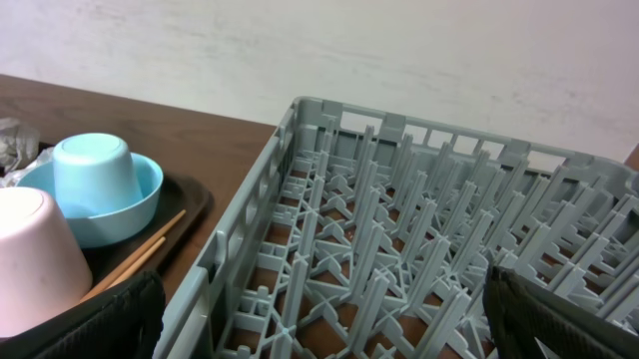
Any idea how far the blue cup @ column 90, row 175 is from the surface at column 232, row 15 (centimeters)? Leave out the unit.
37.0
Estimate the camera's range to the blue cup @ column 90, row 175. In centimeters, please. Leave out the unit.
26.8
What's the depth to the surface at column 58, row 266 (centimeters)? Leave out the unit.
21.9
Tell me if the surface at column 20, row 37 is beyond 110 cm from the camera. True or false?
False
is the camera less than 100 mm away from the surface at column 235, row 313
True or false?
False
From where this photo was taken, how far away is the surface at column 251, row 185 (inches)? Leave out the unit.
9.9
